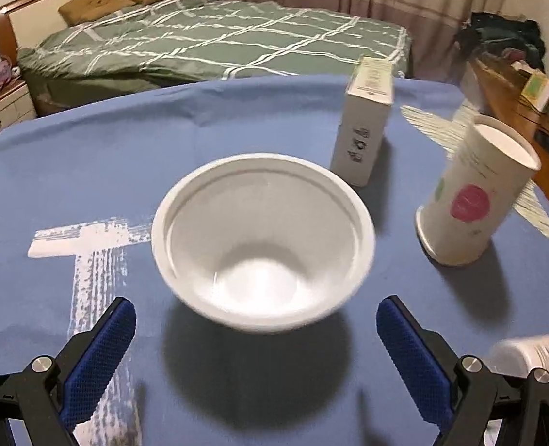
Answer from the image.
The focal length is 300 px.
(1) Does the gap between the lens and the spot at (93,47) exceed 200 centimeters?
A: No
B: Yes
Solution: A
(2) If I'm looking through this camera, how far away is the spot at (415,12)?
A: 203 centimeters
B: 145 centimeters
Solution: A
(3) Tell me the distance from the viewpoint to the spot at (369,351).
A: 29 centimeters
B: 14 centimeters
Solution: B
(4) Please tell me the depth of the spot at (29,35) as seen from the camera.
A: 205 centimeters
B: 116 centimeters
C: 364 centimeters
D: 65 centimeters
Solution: B
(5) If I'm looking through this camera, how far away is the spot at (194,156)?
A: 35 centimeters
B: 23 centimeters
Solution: B
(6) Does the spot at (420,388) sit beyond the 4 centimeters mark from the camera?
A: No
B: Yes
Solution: B
